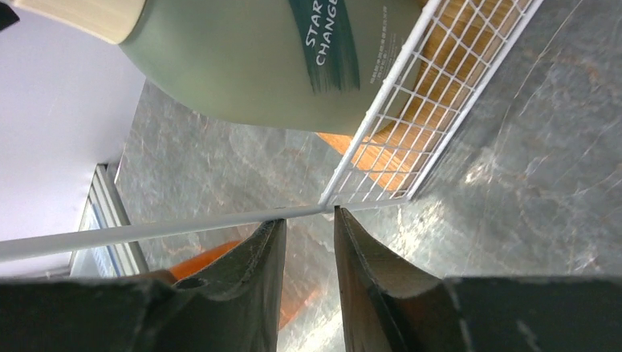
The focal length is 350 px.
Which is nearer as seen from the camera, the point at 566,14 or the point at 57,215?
the point at 566,14

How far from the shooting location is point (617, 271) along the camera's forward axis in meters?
0.14

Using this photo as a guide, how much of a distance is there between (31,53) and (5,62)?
0.093ft

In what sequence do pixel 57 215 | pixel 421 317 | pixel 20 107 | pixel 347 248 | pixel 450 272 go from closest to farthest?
pixel 421 317 < pixel 347 248 < pixel 450 272 < pixel 20 107 < pixel 57 215

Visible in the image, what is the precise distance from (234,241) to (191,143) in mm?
122

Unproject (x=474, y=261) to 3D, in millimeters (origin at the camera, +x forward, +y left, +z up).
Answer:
(182, -87, -46)

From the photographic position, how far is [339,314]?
0.24 meters

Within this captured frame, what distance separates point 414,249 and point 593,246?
8.5 centimetres

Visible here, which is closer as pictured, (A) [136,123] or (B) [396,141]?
(B) [396,141]

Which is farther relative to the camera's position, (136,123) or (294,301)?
(136,123)

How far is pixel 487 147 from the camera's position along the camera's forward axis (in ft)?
0.58

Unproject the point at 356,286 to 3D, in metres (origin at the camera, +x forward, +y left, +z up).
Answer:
(0.077, -0.010, -0.025)

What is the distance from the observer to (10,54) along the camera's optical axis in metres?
0.40

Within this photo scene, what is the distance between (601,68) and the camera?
145 mm

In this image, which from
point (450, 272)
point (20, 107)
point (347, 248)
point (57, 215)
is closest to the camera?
point (347, 248)

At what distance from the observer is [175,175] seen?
15.79 inches

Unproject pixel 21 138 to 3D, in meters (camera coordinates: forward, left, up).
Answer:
(0.478, 0.401, 0.052)

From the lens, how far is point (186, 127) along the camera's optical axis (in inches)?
14.93

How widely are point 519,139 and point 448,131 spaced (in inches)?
1.37

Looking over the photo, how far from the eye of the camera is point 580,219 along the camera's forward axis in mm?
151

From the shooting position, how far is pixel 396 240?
0.697 feet

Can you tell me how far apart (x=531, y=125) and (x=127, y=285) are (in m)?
0.18

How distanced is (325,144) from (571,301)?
0.22 m
